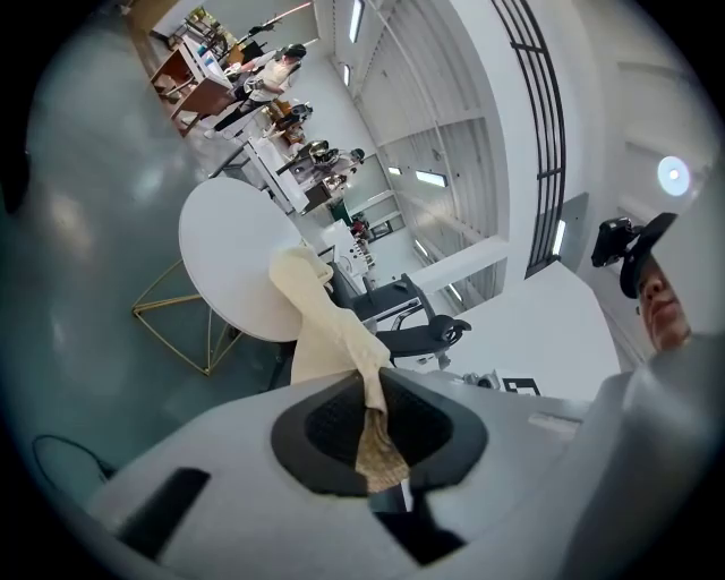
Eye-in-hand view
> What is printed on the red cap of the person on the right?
The cap of the person on the right is black, not red.
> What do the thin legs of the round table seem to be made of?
Gold-coloured metal
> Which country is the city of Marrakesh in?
Morocco
> Going by depth from the camera, is the spot at <487, 228> the nearer one relative to the table seen at <227, 255>? Answer yes or no.
no
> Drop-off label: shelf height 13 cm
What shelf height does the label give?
The label gives a shelf height of 13 cm.
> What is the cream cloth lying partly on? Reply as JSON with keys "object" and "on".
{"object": "cream cloth", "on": "round white table"}
